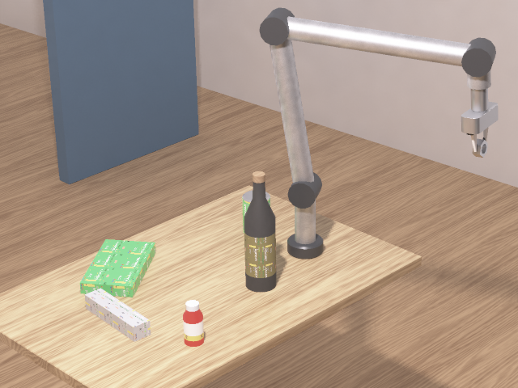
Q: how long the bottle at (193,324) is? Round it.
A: 0.1 m
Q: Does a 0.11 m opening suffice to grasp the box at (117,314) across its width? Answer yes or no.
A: yes
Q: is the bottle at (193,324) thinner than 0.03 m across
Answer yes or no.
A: no
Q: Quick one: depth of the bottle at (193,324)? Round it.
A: 2.9 m
